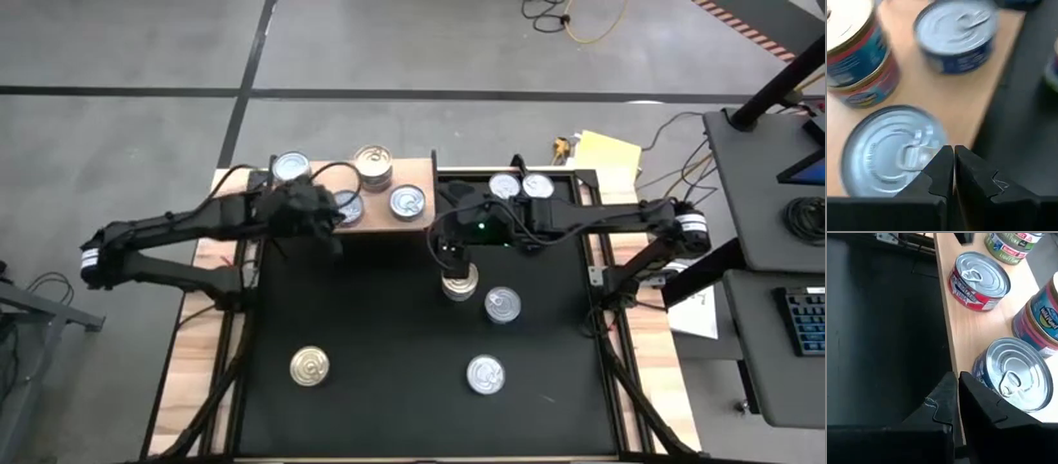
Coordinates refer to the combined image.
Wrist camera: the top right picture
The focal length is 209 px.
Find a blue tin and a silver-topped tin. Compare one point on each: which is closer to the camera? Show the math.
Blue tin: pixel (955, 32), depth ≈ 20.6 cm
Silver-topped tin: pixel (891, 151), depth ≈ 16.0 cm
Compare the depths: 16.0 < 20.6
Closer: silver-topped tin
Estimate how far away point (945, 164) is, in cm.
8.0
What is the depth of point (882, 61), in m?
0.185
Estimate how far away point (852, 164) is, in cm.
15.8
